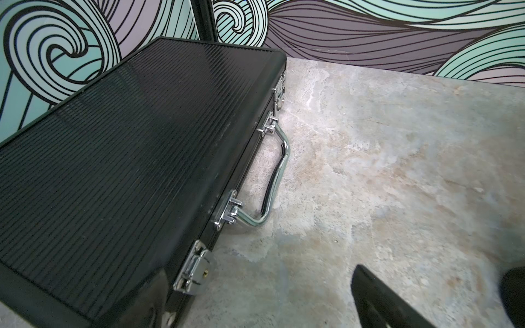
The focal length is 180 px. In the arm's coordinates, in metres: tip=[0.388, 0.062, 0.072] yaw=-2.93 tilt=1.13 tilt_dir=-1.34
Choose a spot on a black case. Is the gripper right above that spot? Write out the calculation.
Black case: at (119, 172)
Spot straight below the gripper: (262, 288)
Offset right in the image: about -0.108 m
Offset up in the image: about 0.066 m
Image right, in the arm's axes = (cos(yaw), sin(yaw)) = (cos(-2.93), sin(-2.93)) = (-0.978, -0.210)
Image up, in the arm's axes = (-sin(yaw), cos(yaw)) = (0.210, -0.978)
Move = offset right * image right + offset up * image up = -0.108 * (-0.978, -0.210) + 0.066 * (0.210, -0.978) = (0.119, -0.042) m
Goal = tip + move = (0.388, 0.062) + (0.119, -0.042) = (0.507, 0.020) m
Distance to move = sqrt(0.119^2 + (-0.042)^2) = 0.126 m
Lined up (within 0.02 m)? 0.126 >= 0.02, so no
